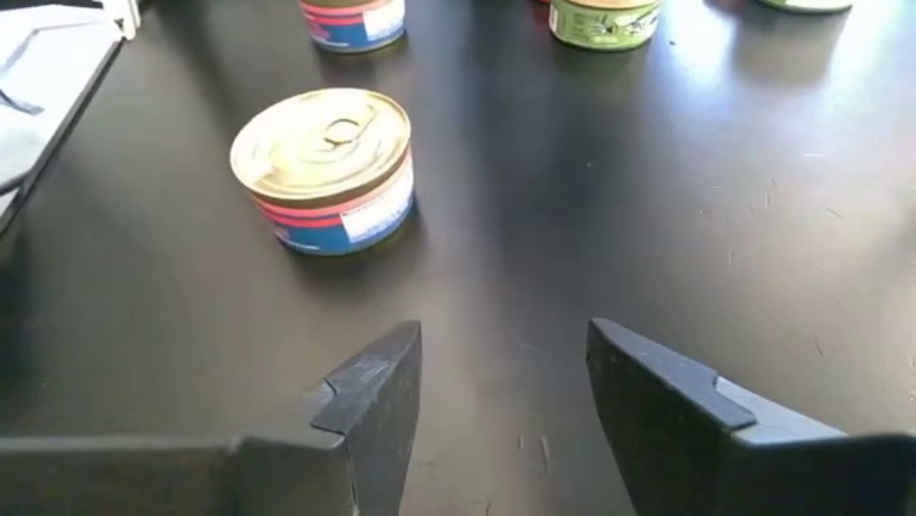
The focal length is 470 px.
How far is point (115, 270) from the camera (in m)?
0.238
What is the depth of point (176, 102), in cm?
34.0
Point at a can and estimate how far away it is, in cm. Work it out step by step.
Pixel: (319, 155)
Endpoints: (234, 172), (412, 172)
Apparent span = 412 - 234 = 178 px
Actual span ≈ 8.2 cm
Depth = focal length × actual span / apparent span = 470 × 8.2 / 178 = 21.7 cm
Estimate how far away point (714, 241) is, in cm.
23.1
